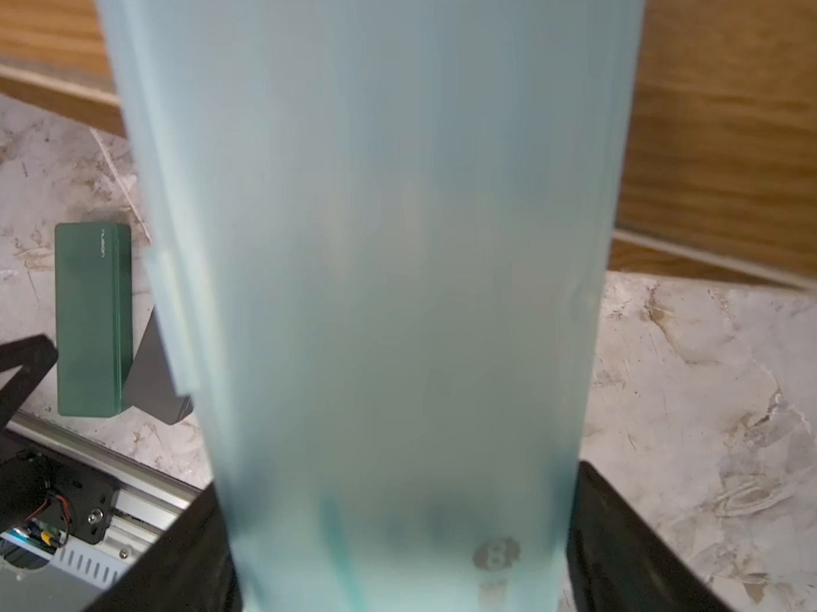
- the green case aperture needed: 7.8 cm
